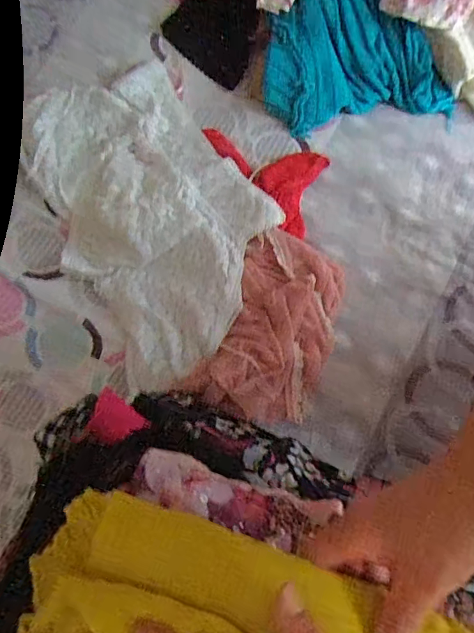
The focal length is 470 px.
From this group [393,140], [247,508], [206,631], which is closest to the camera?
[206,631]

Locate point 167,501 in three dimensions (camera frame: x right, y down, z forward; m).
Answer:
(-0.047, 0.126, 0.320)

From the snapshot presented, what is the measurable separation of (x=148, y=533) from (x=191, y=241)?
39.7cm

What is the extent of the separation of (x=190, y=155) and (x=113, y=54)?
0.740 feet

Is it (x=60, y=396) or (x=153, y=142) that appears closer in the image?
(x=60, y=396)

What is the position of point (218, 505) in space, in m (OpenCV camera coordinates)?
(-0.012, 0.129, 0.321)

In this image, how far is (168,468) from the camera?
33.7cm

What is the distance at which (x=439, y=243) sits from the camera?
621mm

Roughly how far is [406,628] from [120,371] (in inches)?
16.82

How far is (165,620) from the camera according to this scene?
25.9cm

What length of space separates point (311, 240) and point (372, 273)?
9.2 centimetres

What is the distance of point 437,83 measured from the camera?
65.5 centimetres

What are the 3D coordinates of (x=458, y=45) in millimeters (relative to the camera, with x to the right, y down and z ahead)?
(294, -360, 621)

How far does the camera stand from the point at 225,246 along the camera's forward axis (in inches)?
23.78

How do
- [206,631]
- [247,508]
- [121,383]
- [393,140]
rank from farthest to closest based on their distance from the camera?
[393,140], [121,383], [247,508], [206,631]

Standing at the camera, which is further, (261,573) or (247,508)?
(247,508)

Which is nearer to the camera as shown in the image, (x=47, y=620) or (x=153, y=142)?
(x=47, y=620)

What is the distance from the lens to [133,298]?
0.60m

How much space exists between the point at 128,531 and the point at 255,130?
1.891 feet

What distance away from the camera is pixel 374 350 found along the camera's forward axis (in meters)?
0.60

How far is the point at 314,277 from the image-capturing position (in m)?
0.60

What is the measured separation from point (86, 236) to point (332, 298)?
13.49 inches

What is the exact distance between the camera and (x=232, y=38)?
683mm
